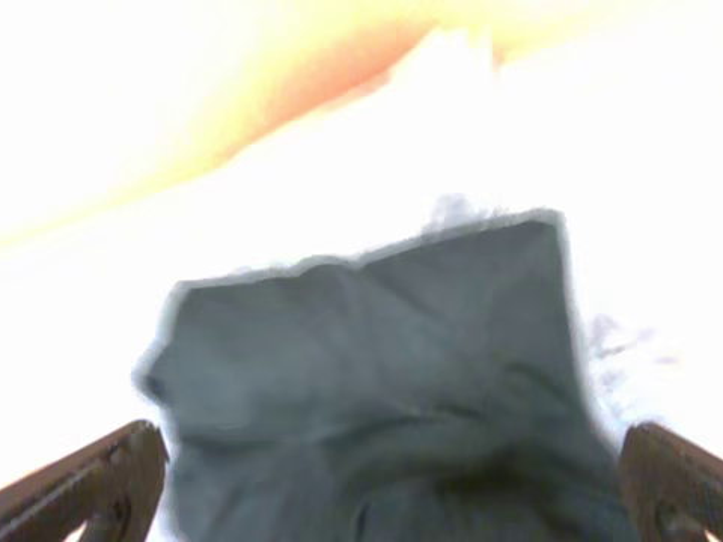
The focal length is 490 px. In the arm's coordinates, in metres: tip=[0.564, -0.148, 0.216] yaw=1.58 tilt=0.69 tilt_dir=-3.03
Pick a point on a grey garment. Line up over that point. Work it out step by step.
Grey garment: pixel (363, 386)
Where the gripper would land: (414, 422)
Gap right in the picture ≈ -0.020 m
Gap up in the picture ≈ 0.014 m
Picture right, in the arm's axes = (cos(yaw), sin(yaw)) = (cos(1.58), sin(1.58)) = (-0.009, 1.000)
Picture up, in the arm's axes = (-sin(yaw), cos(yaw)) = (-1.000, -0.009)
Move = gap right × picture right + gap up × picture up = -0.020 × (-0.009, 1.000) + 0.014 × (-1.000, -0.009) = (-0.014, -0.020) m
Goal = tip + move = (0.564, -0.148) + (-0.014, -0.020) = (0.550, -0.168) m
Distance to move = √((-0.014)² + (-0.020)²) = 0.024 m
Lined up already (within 0.02 m)? 0.024 ≥ 0.02, so no
